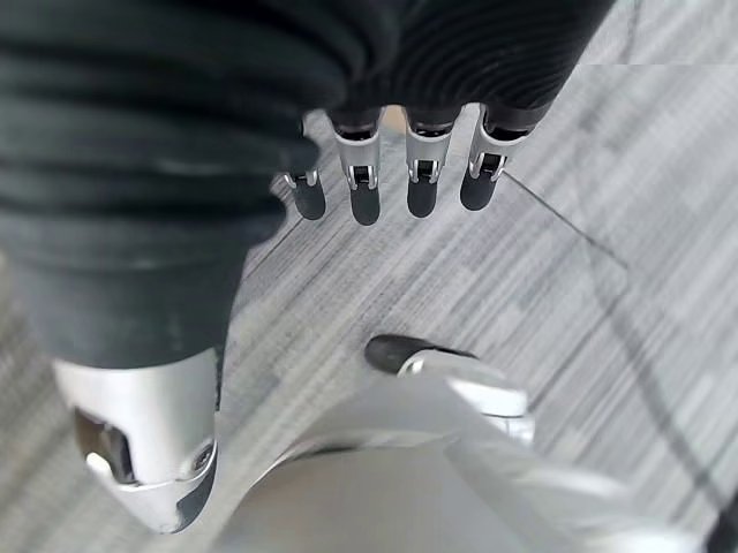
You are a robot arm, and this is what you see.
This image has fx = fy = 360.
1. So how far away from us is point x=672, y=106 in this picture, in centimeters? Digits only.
63.4
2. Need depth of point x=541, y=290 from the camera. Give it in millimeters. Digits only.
606
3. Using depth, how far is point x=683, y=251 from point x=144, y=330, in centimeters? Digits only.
80.7
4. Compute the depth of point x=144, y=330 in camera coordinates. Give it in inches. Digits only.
2.4
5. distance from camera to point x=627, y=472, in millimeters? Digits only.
569
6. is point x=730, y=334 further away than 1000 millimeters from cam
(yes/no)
no
